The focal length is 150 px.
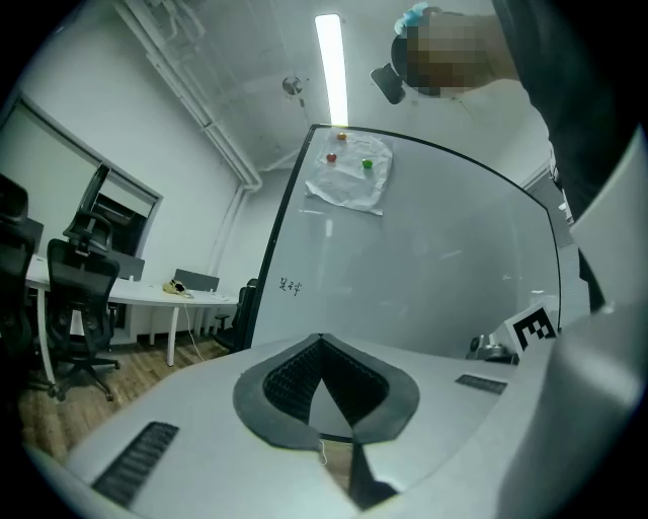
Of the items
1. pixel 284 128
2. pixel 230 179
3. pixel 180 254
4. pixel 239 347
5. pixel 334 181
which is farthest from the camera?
pixel 230 179

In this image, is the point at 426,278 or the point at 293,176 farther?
the point at 293,176

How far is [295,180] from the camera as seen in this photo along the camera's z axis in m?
0.382

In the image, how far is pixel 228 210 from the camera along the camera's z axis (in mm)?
2360

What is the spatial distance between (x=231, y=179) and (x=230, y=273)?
161.5 centimetres

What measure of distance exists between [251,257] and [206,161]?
5.343 ft

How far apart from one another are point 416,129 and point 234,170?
286.3cm

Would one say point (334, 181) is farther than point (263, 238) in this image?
No

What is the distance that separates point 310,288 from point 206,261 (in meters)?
2.569

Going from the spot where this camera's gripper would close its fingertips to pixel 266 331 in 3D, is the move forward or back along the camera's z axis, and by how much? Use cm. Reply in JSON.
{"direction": "forward", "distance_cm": 19.8}

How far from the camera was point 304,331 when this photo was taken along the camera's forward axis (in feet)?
0.993

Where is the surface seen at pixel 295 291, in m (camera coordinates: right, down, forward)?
(-0.060, 0.066, 0.321)

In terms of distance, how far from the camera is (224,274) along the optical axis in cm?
232.3

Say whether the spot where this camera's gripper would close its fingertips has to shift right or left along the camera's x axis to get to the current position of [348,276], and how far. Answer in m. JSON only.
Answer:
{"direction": "right", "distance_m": 0.046}

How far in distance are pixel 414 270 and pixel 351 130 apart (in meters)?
0.482

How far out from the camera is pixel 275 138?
7.101ft

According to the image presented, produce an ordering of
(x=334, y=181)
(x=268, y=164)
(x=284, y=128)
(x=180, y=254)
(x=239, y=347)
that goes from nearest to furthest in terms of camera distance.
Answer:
(x=239, y=347), (x=334, y=181), (x=180, y=254), (x=284, y=128), (x=268, y=164)

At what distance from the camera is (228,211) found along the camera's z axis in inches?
92.31

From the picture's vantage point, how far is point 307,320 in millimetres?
306

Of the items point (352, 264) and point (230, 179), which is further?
point (230, 179)

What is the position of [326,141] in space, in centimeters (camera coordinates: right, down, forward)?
(1.1, -37.4, 40.9)

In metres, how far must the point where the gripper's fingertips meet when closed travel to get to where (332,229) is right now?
0.263

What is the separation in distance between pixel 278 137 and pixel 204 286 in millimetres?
2714

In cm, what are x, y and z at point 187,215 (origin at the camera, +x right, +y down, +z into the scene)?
(-184.6, -61.7, 164.2)

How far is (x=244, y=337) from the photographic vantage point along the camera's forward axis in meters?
0.305

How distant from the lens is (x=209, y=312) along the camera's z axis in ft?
6.655

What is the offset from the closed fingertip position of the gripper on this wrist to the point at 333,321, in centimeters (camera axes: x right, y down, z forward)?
(1.4, 7.3, 19.1)
